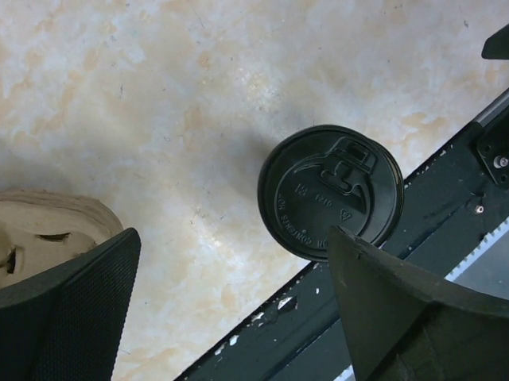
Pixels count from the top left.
* **the black lid at <332, 178> left or right of hand:** right
* **the black lid at <332, 178> forward separation from the jaw tips along the tool axis (centimeters):** 6
